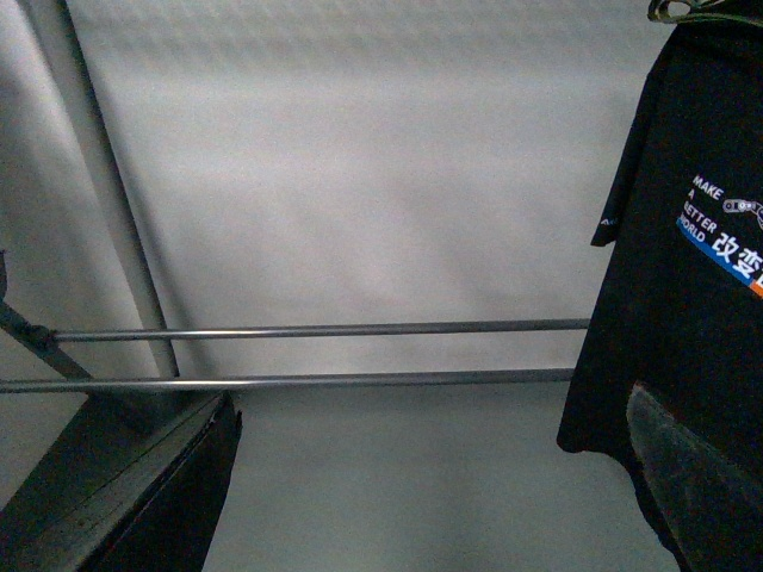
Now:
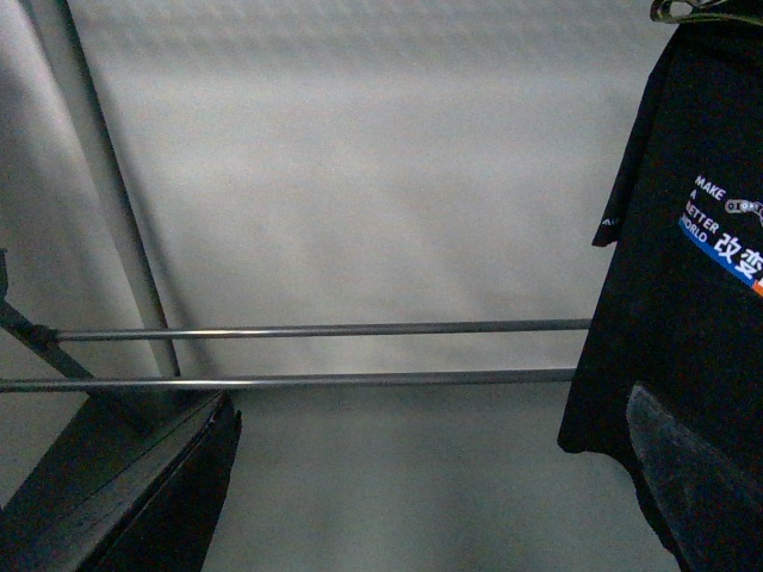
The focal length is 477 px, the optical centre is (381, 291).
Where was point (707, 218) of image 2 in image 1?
[705, 218]
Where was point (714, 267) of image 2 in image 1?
[712, 266]
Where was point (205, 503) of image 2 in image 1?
on the gripper
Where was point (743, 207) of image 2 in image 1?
[741, 207]
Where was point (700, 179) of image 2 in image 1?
[698, 179]
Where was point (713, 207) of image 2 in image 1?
[711, 207]
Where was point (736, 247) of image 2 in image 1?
[734, 246]
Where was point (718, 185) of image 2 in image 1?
[716, 184]
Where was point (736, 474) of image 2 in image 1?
on the gripper
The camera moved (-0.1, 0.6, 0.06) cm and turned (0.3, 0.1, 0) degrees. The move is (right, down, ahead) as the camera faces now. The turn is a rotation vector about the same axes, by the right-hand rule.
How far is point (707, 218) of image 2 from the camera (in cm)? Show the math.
In image 1: (705, 218)
Lens distortion: small
Corrected for the turn = (705, 218) rotated by (-0.3, -0.1, 0) degrees = (704, 221)
Parallax in x = 704 - 707 = -3 px, too small to triangulate
Depth: about 58.9 cm
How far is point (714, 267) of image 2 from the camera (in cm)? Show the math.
In image 1: (712, 266)
Lens distortion: small
Corrected for the turn = (712, 266) rotated by (-0.3, -0.1, 0) degrees = (711, 269)
Parallax in x = 711 - 714 = -3 px, too small to triangulate
Depth: about 59.7 cm
